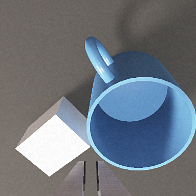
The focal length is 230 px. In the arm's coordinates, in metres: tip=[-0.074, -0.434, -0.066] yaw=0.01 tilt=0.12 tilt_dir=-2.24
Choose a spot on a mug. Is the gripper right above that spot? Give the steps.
Mug: at (136, 110)
Where the gripper would land: (93, 142)
Error right in the picture ~ 0.050 m
Error up in the picture ~ -0.010 m, ignoring height (the point only appears above the landing spot because of the viewpoint)
Picture right, in the arm's axes = (cos(yaw), sin(yaw)) = (cos(0.01), sin(0.01)) = (1.000, 0.010)
Picture up, in the arm's axes = (-sin(yaw), cos(yaw)) = (-0.010, 1.000)
Move = error right * picture right + error up * picture up = 0.050 * (1.000, 0.010) + (-0.010) * (-0.010, 1.000) = (0.050, -0.009) m
Target = tip + move = (-0.074, -0.434) + (0.050, -0.009) = (-0.024, -0.443) m
Length of the move = sqrt(0.050**2 + (-0.009)**2) = 0.051 m
Lined up (within 0.02 m)? 0.051 >= 0.02, so no
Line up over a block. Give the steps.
Block: at (55, 137)
Where the gripper would land: (93, 142)
Error right in the picture ~ -0.044 m
Error up in the picture ~ -0.025 m, ignoring height (the point only appears above the landing spot because of the viewpoint)
Picture right, in the arm's axes = (cos(yaw), sin(yaw)) = (cos(0.01), sin(0.01)) = (1.000, 0.010)
Picture up, in the arm's axes = (-sin(yaw), cos(yaw)) = (-0.010, 1.000)
Move = error right * picture right + error up * picture up = -0.044 * (1.000, 0.010) + (-0.025) * (-0.010, 1.000) = (-0.044, -0.025) m
Target = tip + move = (-0.074, -0.434) + (-0.044, -0.025) = (-0.118, -0.459) m
Length of the move = sqrt((-0.044)**2 + (-0.025)**2) = 0.051 m
Lined up before the move (within 0.02 m)? 0.051 >= 0.02, so no
